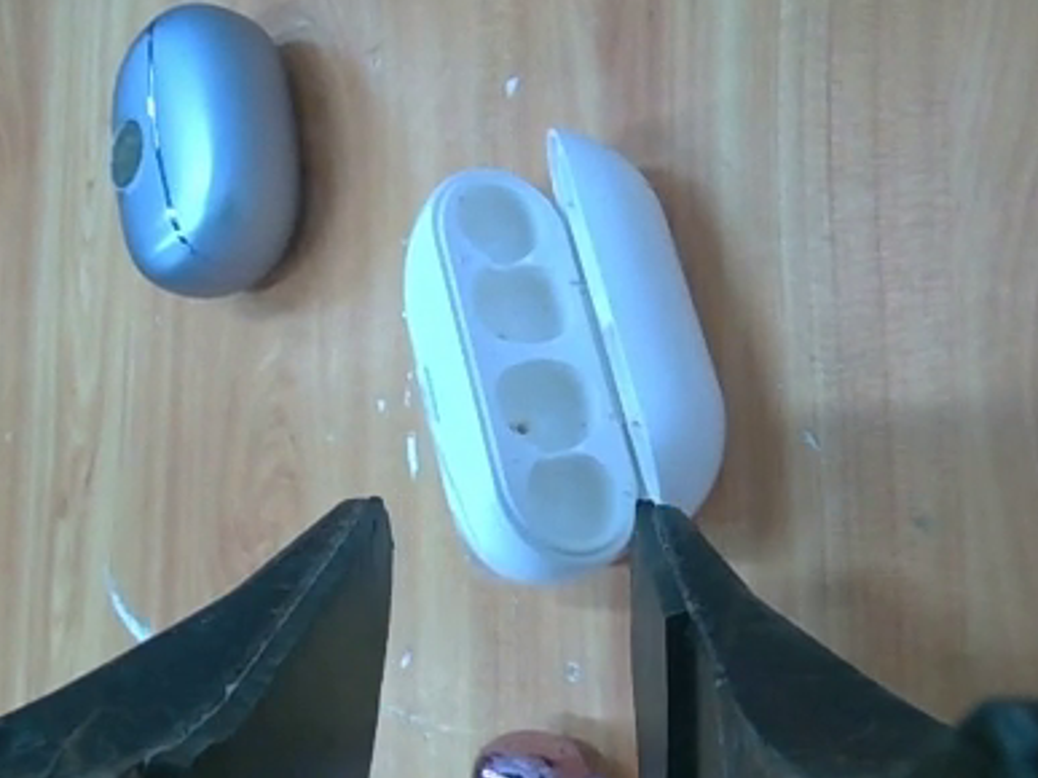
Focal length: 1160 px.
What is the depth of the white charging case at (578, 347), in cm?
17.3
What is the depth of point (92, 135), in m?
0.32
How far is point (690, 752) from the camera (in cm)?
6.9
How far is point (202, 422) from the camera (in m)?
0.27
